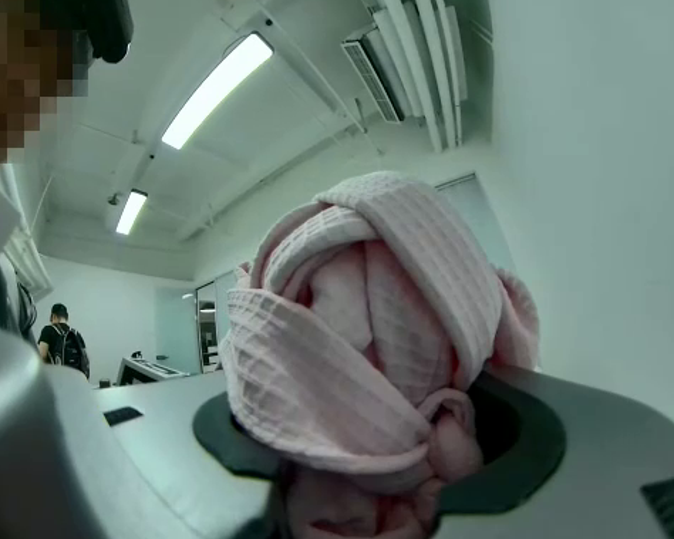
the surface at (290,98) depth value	1.89 m
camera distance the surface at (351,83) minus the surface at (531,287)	0.41 m
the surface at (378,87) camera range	1.29 m
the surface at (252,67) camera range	1.01 m
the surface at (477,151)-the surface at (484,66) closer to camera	The surface at (484,66)
